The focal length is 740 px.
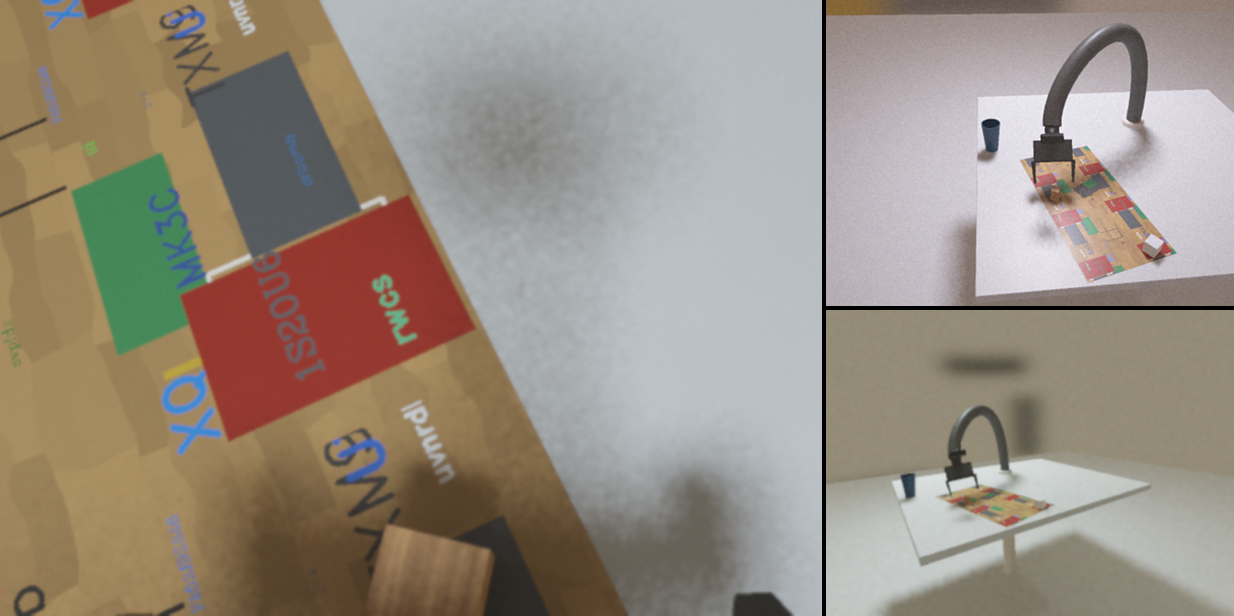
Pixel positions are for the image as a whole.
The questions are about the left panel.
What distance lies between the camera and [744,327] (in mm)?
211

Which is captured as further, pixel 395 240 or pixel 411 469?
pixel 395 240

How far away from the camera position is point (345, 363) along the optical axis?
0.22 m

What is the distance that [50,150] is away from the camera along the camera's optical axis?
26.6 centimetres

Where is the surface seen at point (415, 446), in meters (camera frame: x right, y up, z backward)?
(0.001, -0.040, -0.211)

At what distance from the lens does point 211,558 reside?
0.681 feet

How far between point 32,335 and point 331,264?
99 millimetres

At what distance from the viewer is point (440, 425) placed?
0.21 meters

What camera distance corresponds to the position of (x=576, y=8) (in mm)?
259

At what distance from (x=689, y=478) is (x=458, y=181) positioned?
114 millimetres

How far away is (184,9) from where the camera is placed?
0.925 feet

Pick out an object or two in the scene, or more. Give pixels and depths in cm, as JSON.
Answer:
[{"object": "block", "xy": [429, 576], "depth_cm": 16.2}]

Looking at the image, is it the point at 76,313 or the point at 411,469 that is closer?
the point at 411,469

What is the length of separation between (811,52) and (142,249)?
0.23 metres

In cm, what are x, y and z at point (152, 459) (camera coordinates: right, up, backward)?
(-7.6, -4.5, -22.0)

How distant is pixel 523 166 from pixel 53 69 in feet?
0.59

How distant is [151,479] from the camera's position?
0.22 metres
